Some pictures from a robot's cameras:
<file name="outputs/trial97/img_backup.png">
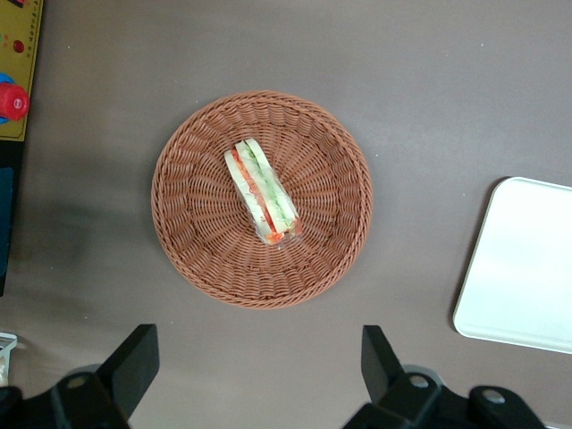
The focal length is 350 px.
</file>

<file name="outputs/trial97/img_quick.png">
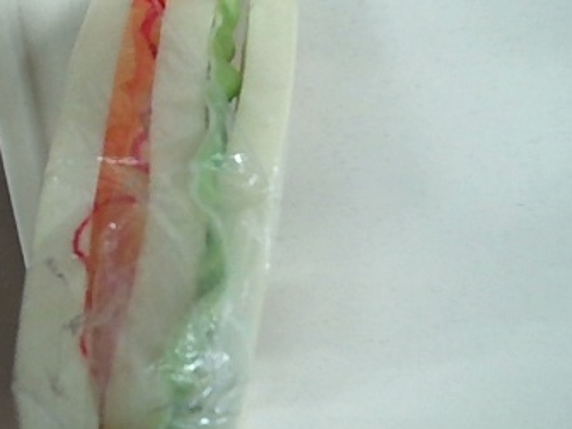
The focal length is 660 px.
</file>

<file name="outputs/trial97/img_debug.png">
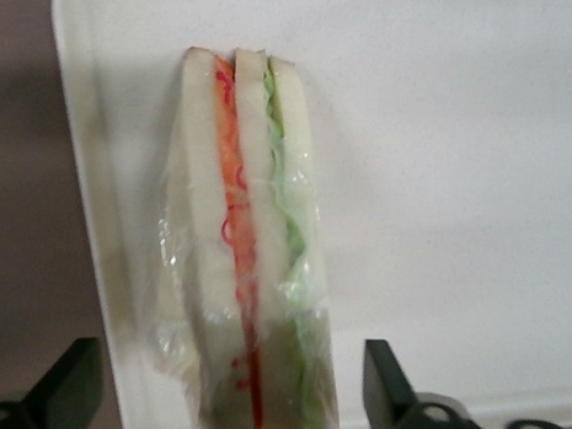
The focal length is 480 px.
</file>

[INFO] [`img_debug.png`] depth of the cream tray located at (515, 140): 23.2cm.
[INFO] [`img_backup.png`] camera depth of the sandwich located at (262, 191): 41.9cm.
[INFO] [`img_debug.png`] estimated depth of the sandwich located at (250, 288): 14.5cm.
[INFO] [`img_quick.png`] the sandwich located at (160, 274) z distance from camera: 11.4cm.
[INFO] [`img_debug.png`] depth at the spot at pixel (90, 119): 20.3cm.
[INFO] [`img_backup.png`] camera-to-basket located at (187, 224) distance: 50.2cm.
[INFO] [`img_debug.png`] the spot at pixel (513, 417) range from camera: 29.6cm.
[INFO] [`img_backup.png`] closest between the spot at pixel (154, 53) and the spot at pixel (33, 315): The spot at pixel (154, 53).
